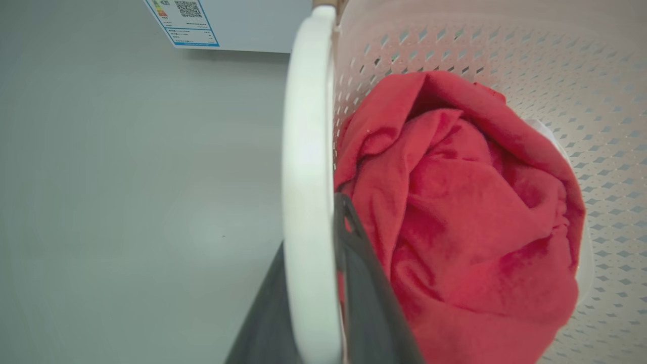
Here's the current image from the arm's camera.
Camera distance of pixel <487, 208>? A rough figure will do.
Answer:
About 12 centimetres
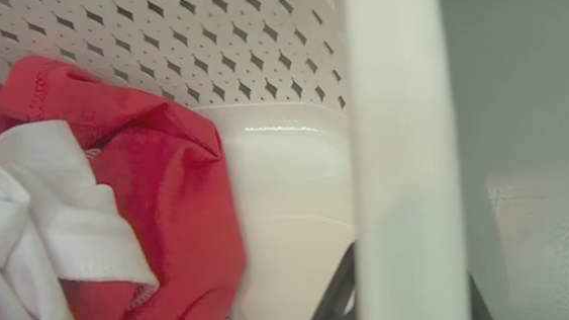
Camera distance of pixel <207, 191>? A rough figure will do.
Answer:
About 22 centimetres
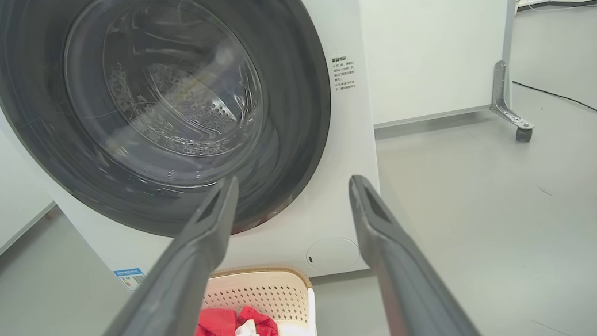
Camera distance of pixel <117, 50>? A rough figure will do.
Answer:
About 43 centimetres
